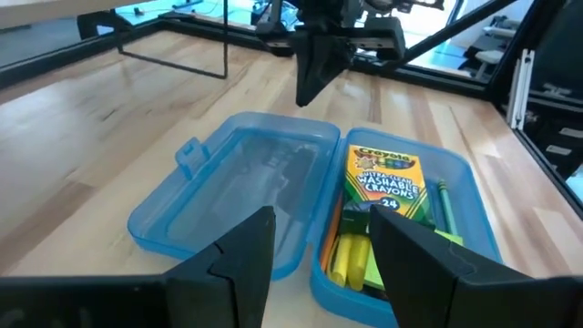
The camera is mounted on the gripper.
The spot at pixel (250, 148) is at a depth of 14 inches.
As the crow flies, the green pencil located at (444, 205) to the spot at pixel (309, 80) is 8 inches.
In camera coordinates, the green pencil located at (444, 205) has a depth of 12 inches.
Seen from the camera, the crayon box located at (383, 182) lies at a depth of 10 inches.
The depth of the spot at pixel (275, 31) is 14 inches.
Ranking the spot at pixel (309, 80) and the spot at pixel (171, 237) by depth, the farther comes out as the spot at pixel (309, 80).
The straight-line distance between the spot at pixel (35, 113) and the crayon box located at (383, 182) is 16 inches.
